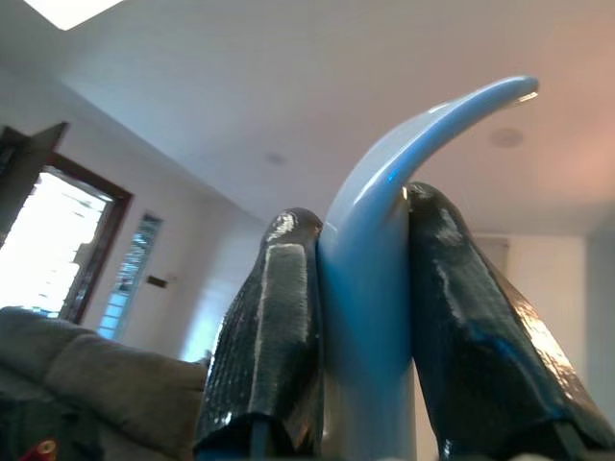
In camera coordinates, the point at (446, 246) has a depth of 2.7 in.
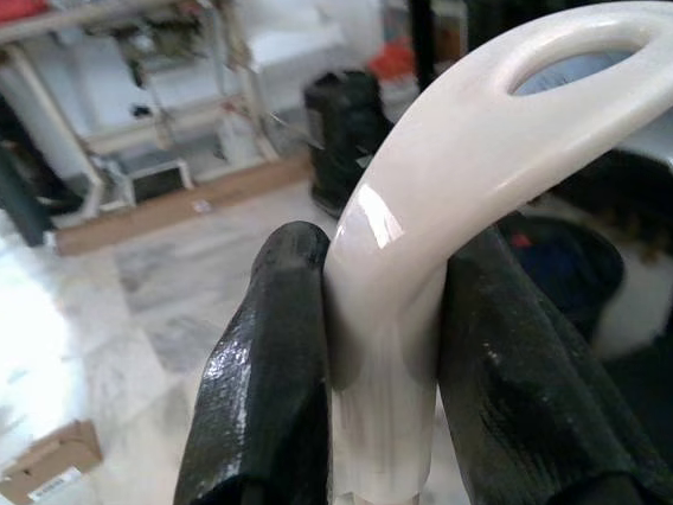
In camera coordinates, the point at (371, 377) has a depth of 3.1 in.
